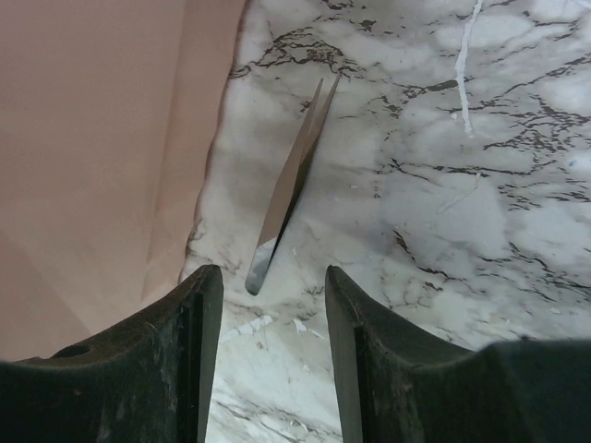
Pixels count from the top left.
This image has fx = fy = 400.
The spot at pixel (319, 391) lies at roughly 21.8 cm from the camera.
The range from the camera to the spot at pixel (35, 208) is 10.6 cm.
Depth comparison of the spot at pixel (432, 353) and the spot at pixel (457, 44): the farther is the spot at pixel (457, 44).
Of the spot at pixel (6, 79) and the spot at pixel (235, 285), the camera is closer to the spot at pixel (6, 79).
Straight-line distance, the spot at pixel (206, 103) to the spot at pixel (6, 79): 8.5 cm.
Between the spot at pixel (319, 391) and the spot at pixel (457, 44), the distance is 18.0 cm.
